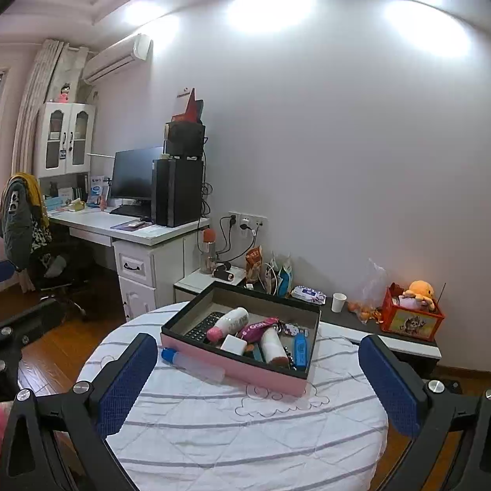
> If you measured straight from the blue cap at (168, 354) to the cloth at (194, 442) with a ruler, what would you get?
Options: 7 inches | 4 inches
7 inches
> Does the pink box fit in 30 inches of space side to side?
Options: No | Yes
Yes
